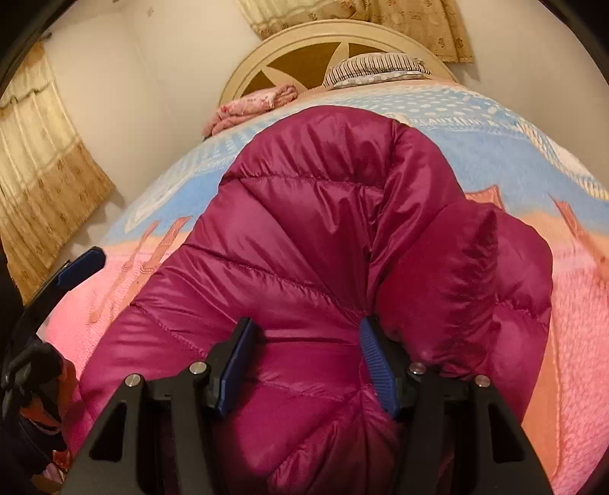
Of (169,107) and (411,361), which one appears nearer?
(411,361)

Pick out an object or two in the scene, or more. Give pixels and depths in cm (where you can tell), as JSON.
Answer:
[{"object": "striped pillow", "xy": [377, 69], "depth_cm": 90.4}, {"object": "magenta quilted puffer jacket", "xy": [324, 236], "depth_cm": 12.1}, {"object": "cream headboard", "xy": [331, 42]}, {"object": "folded pink cloth", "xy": [251, 107], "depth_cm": 105.8}]

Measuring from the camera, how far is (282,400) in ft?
0.262

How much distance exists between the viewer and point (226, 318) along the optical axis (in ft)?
0.393

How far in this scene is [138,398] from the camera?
49mm

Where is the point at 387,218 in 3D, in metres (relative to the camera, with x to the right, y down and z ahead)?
(0.042, -0.023, 0.115)

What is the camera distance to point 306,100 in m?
0.959

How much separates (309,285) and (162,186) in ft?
2.698

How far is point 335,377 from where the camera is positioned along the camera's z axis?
0.093 meters

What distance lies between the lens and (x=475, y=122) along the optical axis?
11.28 inches

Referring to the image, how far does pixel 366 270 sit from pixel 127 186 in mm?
2113

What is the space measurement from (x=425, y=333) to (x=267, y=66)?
1868 millimetres

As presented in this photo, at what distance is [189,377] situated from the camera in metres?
0.064

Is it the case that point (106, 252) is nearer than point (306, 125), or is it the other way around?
point (306, 125)

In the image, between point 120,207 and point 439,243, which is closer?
point 439,243

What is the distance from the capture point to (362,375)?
0.306 ft

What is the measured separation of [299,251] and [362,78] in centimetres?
132.6

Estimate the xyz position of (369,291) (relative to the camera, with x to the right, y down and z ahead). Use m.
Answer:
(0.033, 0.015, 0.119)
